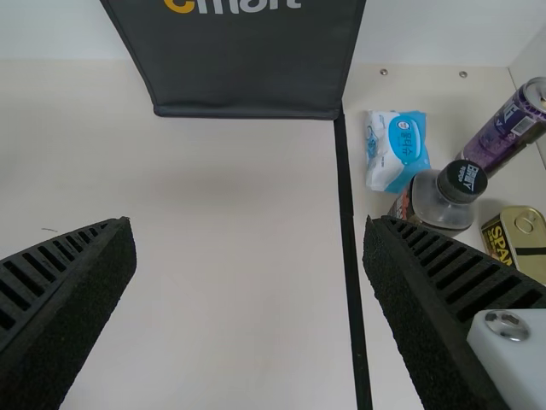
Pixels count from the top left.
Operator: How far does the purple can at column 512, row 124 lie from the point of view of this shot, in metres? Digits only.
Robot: 0.400
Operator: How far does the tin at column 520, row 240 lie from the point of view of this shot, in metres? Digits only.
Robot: 0.418
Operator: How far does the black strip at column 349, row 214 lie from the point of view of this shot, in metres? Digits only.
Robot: 0.475
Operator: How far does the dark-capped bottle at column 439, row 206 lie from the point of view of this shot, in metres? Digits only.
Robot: 0.334
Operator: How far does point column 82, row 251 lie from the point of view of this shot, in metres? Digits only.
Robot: 0.090
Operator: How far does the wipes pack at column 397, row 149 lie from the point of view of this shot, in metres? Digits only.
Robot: 0.458
